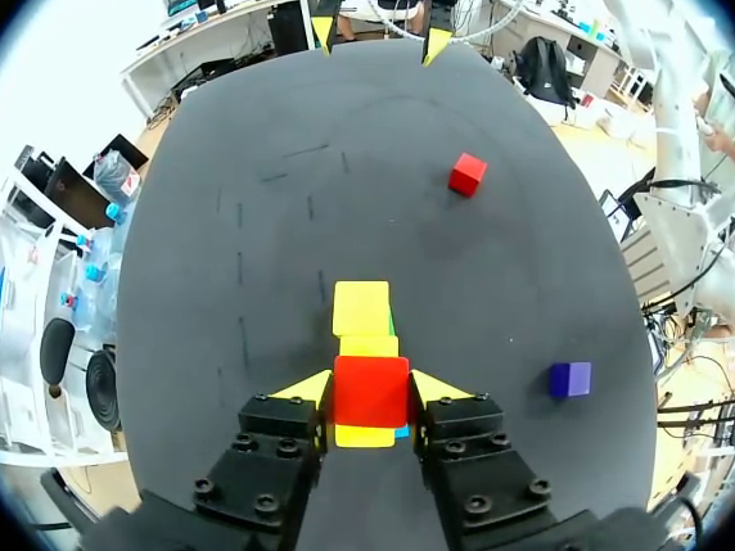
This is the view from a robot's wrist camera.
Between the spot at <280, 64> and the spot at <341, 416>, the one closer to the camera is the spot at <341, 416>.
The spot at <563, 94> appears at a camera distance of 110.3 cm.
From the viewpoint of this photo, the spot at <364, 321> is 14.4 cm away.
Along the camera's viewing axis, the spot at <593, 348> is 20.6 cm out.
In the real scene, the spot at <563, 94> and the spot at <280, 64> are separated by 176.6 cm, point to point.
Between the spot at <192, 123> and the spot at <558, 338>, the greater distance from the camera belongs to the spot at <192, 123>.
